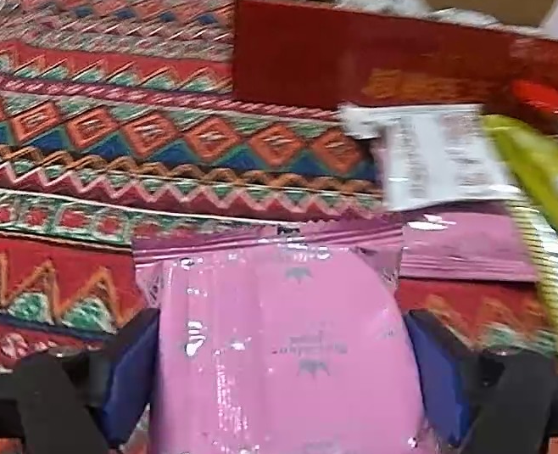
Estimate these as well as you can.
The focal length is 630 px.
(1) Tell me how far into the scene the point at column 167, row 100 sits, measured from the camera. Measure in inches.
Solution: The depth is 15.3 in.
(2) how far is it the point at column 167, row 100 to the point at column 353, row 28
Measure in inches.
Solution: Around 4.9 in, point to point.
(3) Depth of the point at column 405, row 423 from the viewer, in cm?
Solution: It's roughly 11.8 cm from the lens.
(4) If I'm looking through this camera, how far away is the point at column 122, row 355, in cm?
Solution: It's 11.5 cm away.
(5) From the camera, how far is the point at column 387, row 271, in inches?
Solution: 6.4 in.
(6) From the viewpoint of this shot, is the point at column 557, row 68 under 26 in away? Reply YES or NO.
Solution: YES
